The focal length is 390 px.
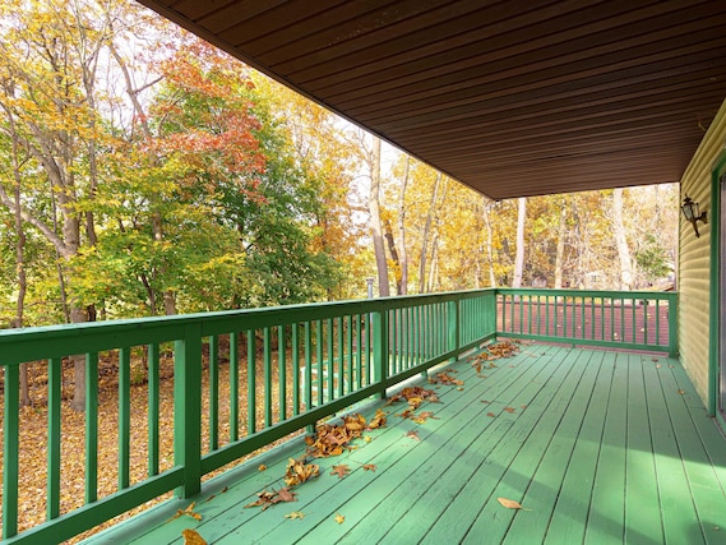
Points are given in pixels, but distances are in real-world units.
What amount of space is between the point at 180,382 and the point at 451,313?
3548 mm

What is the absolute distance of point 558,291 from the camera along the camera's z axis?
20.7ft

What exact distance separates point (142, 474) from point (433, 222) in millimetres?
13790

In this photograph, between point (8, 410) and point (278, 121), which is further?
point (278, 121)

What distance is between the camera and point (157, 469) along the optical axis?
6.47 feet

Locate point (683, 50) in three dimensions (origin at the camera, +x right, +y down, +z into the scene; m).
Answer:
(1.93, -1.34, 2.31)

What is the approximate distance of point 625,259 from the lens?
12.9 meters

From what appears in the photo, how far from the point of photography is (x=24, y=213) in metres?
7.46

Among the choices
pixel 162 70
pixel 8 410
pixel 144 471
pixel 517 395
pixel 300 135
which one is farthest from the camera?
pixel 300 135

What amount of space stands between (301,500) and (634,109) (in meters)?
3.70

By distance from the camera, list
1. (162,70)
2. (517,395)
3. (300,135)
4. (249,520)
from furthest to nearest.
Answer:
(300,135) → (162,70) → (517,395) → (249,520)

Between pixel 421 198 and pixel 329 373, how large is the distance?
14.3m

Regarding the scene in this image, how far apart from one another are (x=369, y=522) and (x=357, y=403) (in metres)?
1.74

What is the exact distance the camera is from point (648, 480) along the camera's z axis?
223cm

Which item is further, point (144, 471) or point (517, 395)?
point (144, 471)

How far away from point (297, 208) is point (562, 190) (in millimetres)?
7164

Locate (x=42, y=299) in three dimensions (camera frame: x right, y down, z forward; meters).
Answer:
(-6.34, 0.53, 8.01)

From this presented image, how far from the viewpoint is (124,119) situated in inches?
323

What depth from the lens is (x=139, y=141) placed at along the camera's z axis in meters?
8.09

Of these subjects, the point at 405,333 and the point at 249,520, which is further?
the point at 405,333

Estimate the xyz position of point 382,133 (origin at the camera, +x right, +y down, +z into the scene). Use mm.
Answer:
(193, -1370, 3869)

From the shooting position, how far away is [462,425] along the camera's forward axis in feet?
9.97

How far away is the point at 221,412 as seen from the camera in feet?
25.1
